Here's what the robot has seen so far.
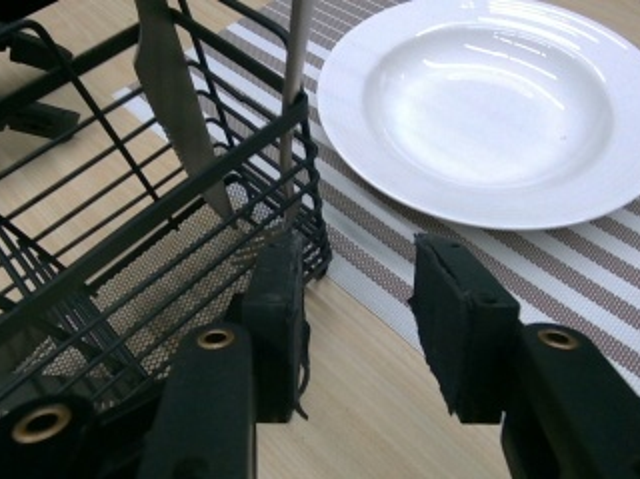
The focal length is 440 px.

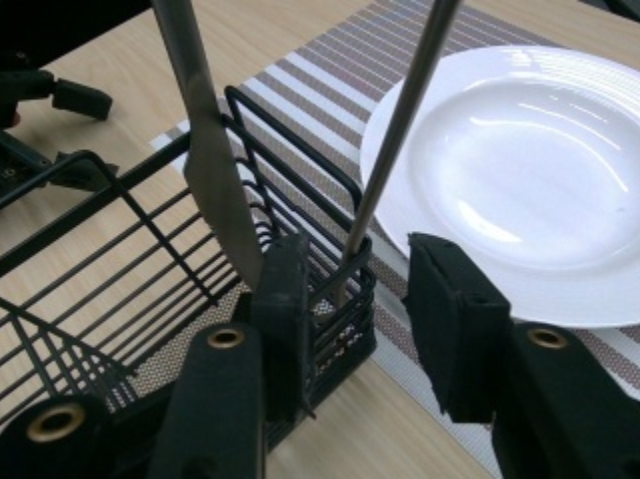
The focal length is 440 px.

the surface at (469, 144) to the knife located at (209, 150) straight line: 203 mm
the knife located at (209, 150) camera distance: 159 mm
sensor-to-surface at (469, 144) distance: 300 mm
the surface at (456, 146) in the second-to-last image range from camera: 279 mm
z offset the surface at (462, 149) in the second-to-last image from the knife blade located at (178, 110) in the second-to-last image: 96 mm
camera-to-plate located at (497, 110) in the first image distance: 294 mm
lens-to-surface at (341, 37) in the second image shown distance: 391 mm
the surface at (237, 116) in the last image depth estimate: 155 mm
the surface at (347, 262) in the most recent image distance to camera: 112 mm
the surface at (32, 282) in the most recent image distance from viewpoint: 284 mm
